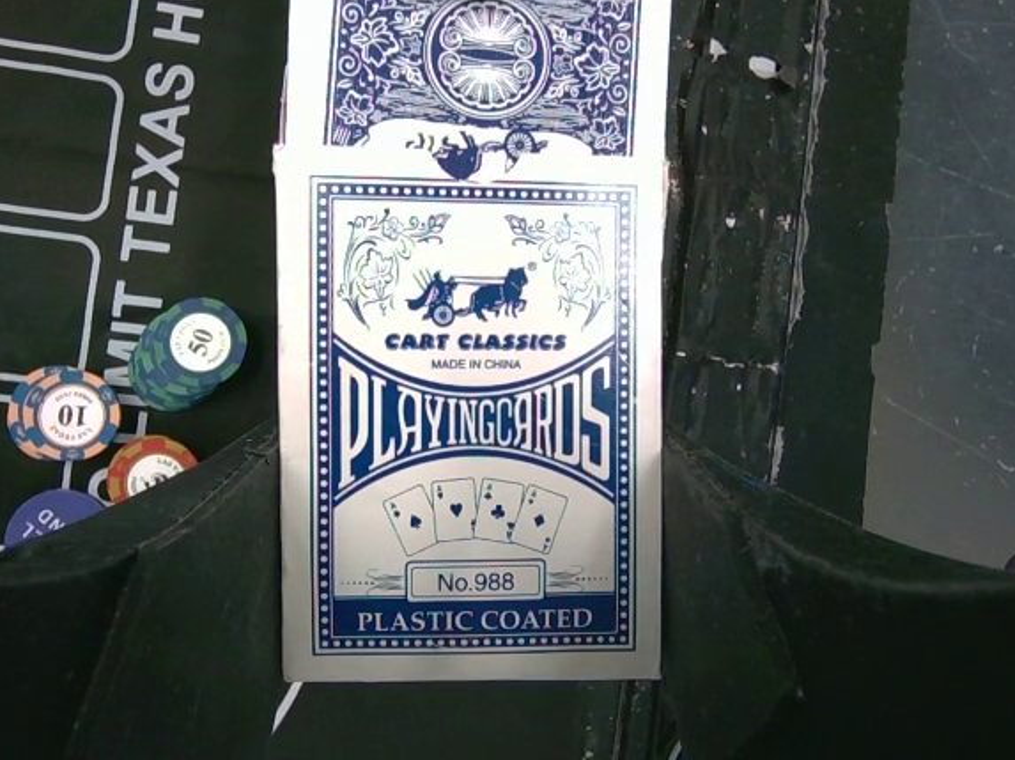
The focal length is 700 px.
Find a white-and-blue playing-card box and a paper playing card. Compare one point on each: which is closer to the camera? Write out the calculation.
White-and-blue playing-card box: at (470, 326), depth ≈ 11.2 cm
Paper playing card: at (411, 511), depth ≈ 9.0 cm
Compare the depths: 9.0 < 11.2
Closer to the camera: paper playing card
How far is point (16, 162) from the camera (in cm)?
32.4
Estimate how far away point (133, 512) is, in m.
0.09
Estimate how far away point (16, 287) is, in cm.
32.2
